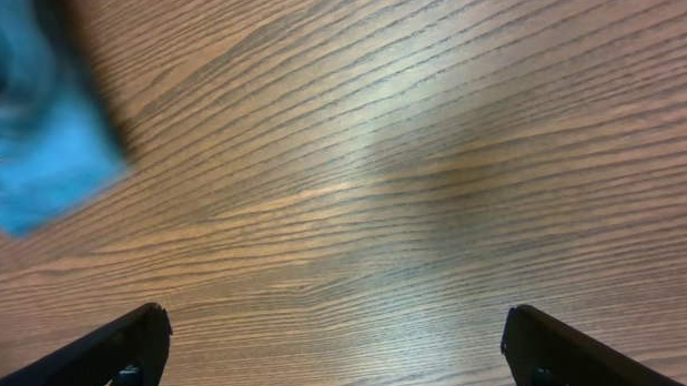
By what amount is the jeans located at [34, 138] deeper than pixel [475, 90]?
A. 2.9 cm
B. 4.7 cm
B
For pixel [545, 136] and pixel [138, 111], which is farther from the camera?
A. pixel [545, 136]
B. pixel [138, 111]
B
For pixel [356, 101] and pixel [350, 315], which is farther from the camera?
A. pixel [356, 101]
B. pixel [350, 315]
B
